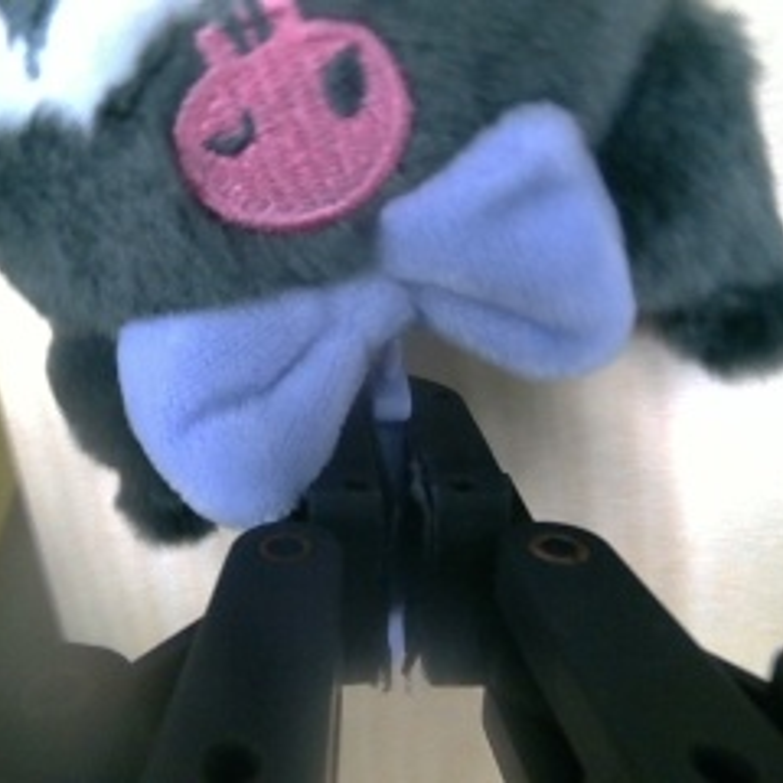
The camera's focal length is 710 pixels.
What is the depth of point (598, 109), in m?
0.064
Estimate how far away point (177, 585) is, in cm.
12.7
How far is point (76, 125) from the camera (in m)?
0.057
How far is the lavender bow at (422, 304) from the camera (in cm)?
6.8
